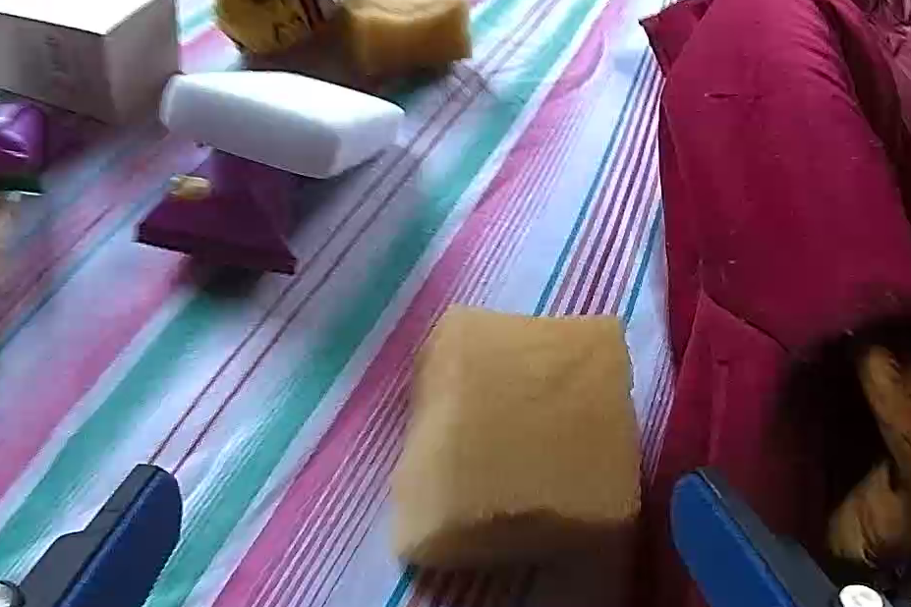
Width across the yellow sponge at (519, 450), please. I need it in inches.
2.4 inches
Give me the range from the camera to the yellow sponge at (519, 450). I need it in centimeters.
14.2 centimeters
